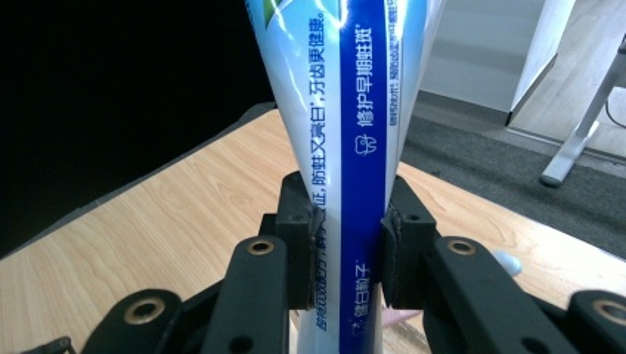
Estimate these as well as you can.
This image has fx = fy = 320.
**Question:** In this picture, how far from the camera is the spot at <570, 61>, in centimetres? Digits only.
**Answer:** 183.0

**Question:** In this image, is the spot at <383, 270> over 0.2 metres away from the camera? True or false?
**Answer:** false

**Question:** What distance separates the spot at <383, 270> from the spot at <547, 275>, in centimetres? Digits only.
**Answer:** 32.3

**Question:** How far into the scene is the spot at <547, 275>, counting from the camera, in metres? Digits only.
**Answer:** 0.314

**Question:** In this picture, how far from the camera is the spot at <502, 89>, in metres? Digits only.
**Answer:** 1.395

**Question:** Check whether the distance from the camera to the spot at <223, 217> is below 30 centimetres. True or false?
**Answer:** false

